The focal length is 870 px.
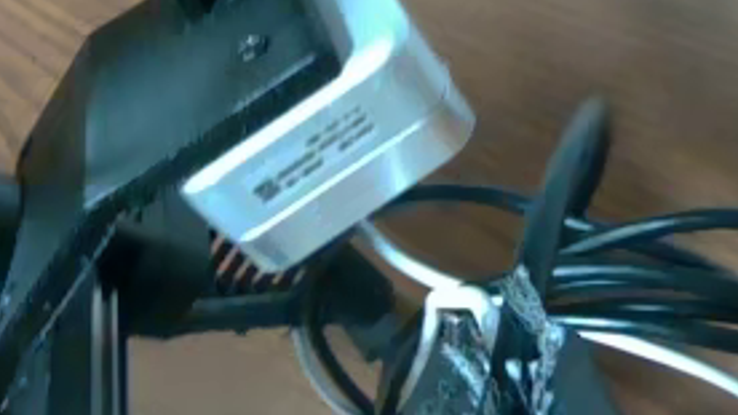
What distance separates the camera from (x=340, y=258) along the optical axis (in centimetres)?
23.7

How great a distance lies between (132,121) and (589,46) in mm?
230

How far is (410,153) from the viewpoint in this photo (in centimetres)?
14.1

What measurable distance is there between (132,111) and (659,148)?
214 millimetres

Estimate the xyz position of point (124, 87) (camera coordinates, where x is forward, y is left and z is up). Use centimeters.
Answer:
(15.0, 4.0, 2.0)

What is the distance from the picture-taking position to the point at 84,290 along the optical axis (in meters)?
0.153

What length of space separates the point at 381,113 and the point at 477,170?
0.639 ft

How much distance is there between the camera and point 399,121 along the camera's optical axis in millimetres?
136

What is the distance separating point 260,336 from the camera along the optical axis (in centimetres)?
32.4

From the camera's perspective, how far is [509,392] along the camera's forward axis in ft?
0.283

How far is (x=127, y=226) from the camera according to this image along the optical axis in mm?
164

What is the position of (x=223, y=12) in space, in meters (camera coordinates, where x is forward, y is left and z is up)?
(0.142, 0.023, 0.032)

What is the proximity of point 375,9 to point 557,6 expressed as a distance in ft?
0.763

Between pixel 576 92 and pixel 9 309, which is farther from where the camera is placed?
pixel 576 92

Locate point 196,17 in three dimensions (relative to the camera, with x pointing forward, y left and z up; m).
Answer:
(0.145, 0.028, 0.031)

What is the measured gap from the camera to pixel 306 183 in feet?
0.462

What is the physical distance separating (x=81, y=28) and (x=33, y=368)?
310 mm

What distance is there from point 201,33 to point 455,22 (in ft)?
0.750

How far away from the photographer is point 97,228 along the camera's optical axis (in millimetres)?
148
